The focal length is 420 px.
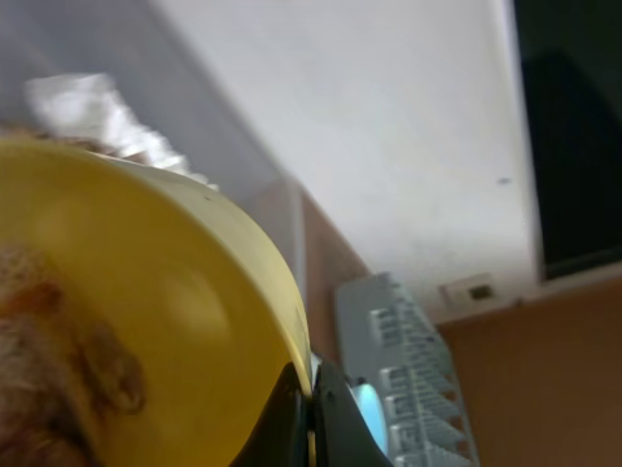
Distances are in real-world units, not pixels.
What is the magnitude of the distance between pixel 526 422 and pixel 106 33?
1.133m

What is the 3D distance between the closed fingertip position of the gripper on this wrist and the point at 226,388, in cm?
4.5

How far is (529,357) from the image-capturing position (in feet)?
3.576

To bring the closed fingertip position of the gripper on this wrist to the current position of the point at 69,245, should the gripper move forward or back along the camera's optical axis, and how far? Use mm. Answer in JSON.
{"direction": "forward", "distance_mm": 31}

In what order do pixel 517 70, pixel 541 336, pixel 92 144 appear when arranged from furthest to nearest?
pixel 541 336 > pixel 517 70 > pixel 92 144

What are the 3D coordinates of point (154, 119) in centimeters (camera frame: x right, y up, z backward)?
(-13.1, 9.5, -35.4)

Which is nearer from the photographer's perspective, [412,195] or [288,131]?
[288,131]

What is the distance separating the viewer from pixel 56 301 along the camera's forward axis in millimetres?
129

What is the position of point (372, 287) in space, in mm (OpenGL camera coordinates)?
(105, -91, -716)

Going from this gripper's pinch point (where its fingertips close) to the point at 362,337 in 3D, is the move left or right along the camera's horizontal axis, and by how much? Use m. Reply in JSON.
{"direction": "right", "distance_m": 0.083}

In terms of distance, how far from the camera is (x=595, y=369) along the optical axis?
40.18 inches

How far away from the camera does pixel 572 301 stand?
1.147 metres

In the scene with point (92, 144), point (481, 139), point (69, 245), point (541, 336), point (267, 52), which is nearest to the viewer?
point (69, 245)

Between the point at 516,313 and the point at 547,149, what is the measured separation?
587mm

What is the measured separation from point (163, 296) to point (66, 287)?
0.030m

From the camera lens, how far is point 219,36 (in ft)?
1.753

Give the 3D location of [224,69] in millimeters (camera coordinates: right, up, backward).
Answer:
(-116, 222, -570)

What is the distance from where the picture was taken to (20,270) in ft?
0.410

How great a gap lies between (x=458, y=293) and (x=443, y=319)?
5.84 inches

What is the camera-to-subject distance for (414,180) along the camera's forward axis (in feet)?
2.526

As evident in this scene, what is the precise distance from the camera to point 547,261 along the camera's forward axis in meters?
1.057

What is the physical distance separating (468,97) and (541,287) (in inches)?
28.66

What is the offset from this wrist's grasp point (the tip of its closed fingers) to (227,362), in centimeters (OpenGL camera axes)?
(-2.5, -0.6, -3.4)

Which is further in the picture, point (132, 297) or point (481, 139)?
point (481, 139)

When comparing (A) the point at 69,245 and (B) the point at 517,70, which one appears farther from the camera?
(B) the point at 517,70

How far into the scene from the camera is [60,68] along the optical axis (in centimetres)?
31.3

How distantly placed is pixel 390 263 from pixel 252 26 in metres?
0.621
